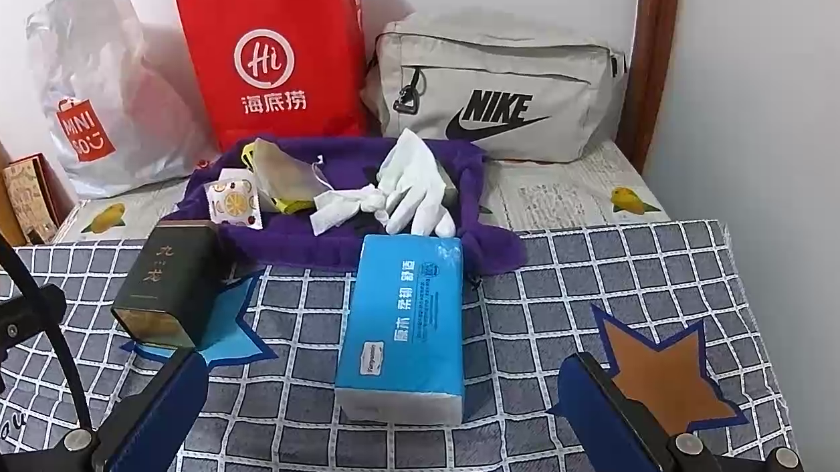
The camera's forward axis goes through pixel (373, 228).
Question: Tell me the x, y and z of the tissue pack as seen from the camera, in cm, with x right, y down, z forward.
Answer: (1.6, 6.6, 29.5)

